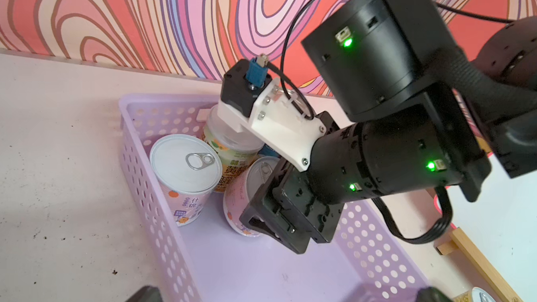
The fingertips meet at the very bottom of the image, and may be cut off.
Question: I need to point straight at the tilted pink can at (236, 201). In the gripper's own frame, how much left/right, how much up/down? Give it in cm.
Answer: left: 6 centimetres, then down: 10 centimetres

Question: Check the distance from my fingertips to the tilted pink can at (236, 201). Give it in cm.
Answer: 21 centimetres

